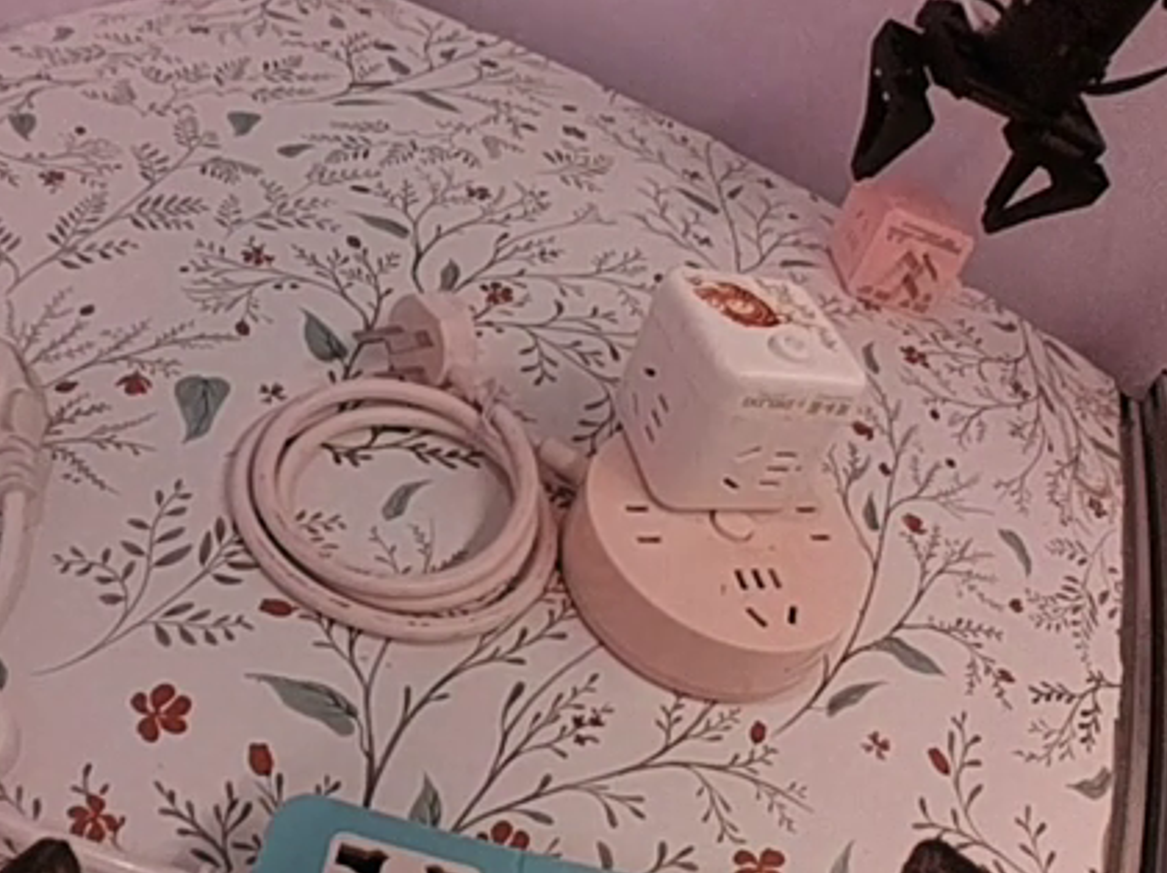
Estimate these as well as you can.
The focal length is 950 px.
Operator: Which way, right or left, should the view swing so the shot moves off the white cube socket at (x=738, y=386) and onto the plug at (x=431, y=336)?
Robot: Left
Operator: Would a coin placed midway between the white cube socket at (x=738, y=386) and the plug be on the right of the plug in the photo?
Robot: Yes
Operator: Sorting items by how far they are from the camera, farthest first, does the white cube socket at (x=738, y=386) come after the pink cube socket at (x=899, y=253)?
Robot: Yes
